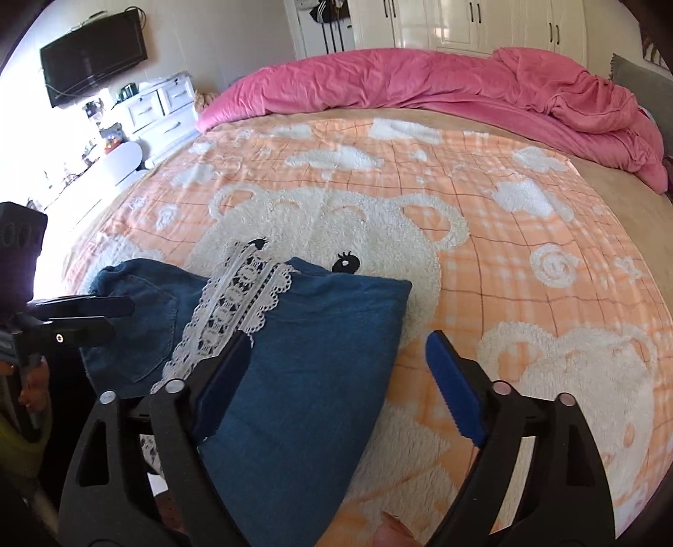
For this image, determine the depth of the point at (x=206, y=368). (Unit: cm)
7.8
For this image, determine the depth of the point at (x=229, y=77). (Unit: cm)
182.2
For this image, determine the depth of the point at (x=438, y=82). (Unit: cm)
55.0
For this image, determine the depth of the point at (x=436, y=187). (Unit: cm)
32.1
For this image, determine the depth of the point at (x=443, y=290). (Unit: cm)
21.5
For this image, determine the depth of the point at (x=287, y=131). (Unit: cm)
56.4
